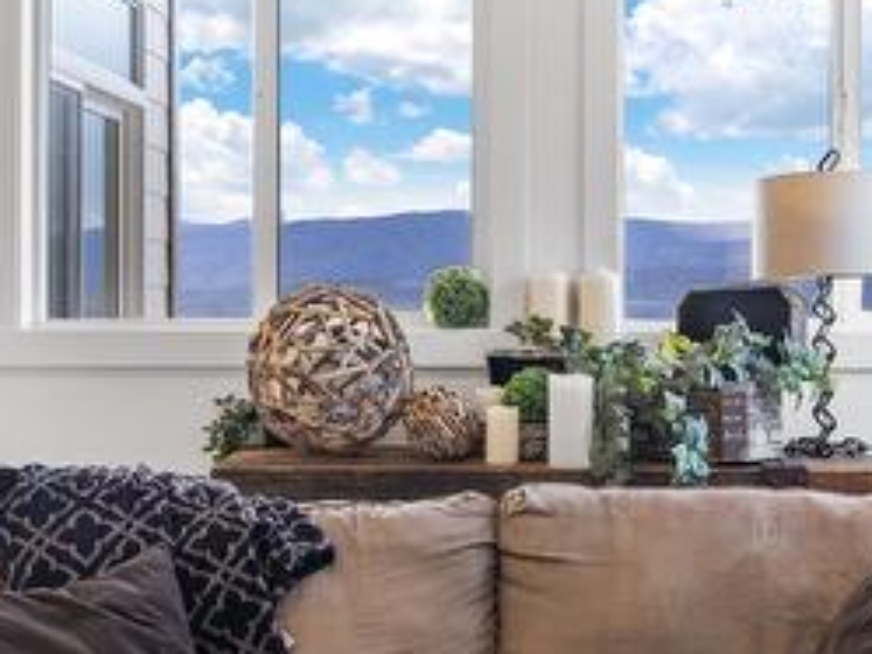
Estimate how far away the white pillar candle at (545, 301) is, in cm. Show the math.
Opposite edges: (556, 272), (556, 324)
Physical size ≈ 13.8 cm
Size in the image = 324 − 272 = 52 px
Focal length ≈ 1480 px
Depth = focal length × physical size ÷ size in the image = 1480 × 13.8 ÷ 52 = 392.8 cm
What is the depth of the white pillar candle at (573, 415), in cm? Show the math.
Opposite edges: (571, 372), (570, 470)
Physical size ≈ 22.6 cm
Size in the image = √((571 − 570)² + (470 − 372)²) = 98 px
Depth = focal length × physical size ÷ size in the image = 1480 × 22.6 ÷ 98 = 341.3 cm
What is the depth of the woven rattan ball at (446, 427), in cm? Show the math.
Opposite edges: (400, 423), (482, 423)
Physical size ≈ 19.2 cm
Size in the image = 482 − 400 = 82 px
Depth = focal length × physical size ÷ size in the image = 1480 × 19.2 ÷ 82 = 346.5 cm
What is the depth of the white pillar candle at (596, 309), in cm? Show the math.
Opposite edges: (598, 268), (601, 340)
Physical size ≈ 18.9 cm
Size in the image = √((601 − 598)² + (340 − 268)²) = 72 px
Depth = focal length × physical size ÷ size in the image = 1480 × 18.9 ÷ 72 = 388.5 cm
